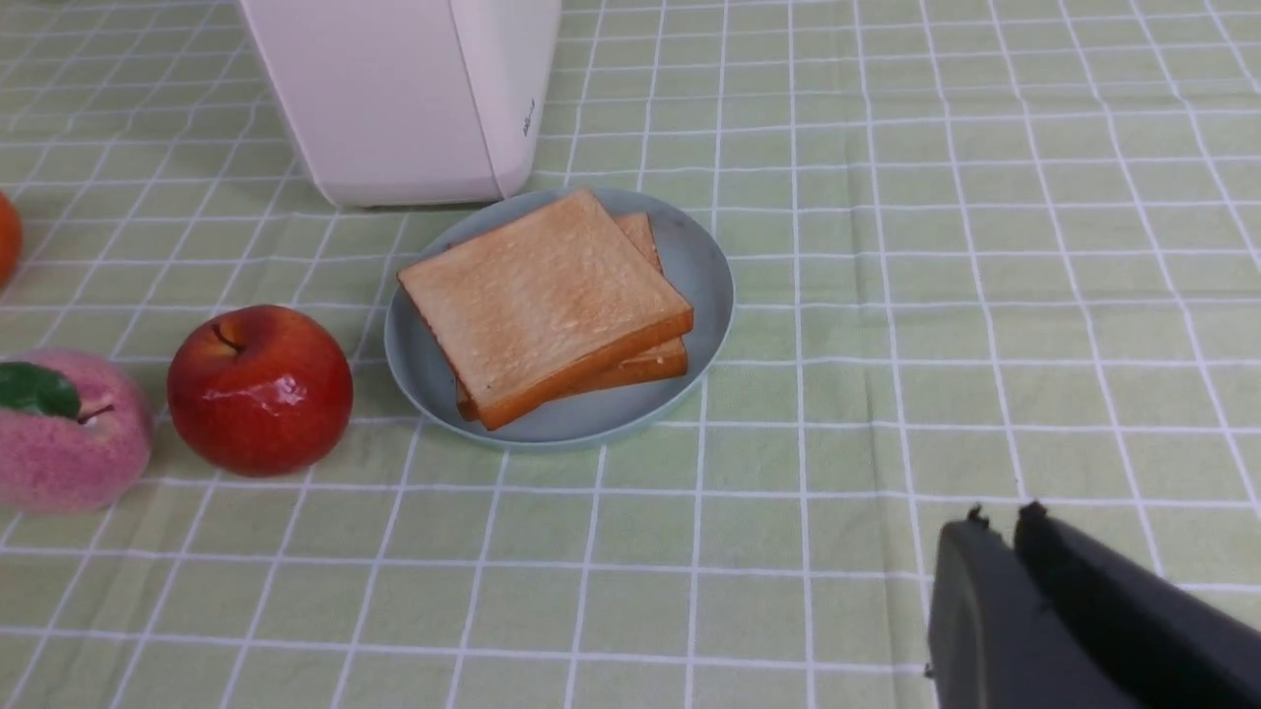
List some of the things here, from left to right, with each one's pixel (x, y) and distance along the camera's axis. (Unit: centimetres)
1. orange fruit: [11, 228]; 54.6 cm
2. pink fruit: [85, 462]; 40.2 cm
3. red apple: [256, 391]; 39.3 cm
4. white box: [380, 102]; 48.1 cm
5. bread slice: [526, 310]; 45.1 cm
6. bread slice: [669, 359]; 44.3 cm
7. gray plate: [692, 259]; 49.7 cm

